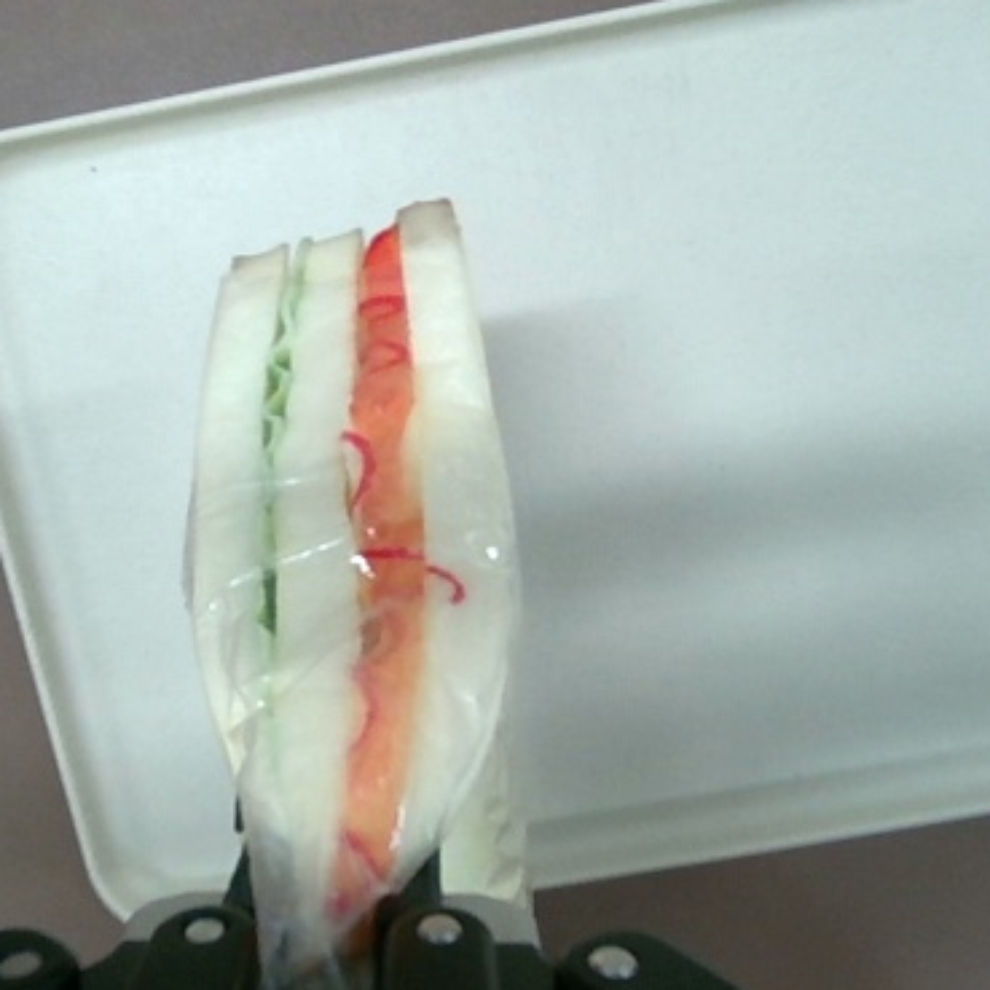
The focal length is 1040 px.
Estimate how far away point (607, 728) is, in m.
0.35
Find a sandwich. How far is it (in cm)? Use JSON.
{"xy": [358, 586], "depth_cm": 15.0}
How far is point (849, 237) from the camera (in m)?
0.32
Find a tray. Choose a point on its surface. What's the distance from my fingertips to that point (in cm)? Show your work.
Where the fingertips would meet: at (354, 849), depth ≈ 16.3 cm
Tray: at (854, 395), depth ≈ 32.6 cm
Forward = object depth − fingertip depth = 32.6 − 16.3 = 16.3 cm
Right of the fingertips ≈ 14.5 cm
Down from the fingertips ≈ -9.0 cm
Total distance = √(forward² + right² + down²) = √(16.3² + 14.5² + (-9.0)²) = 23.6 cm
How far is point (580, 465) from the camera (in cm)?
33.0
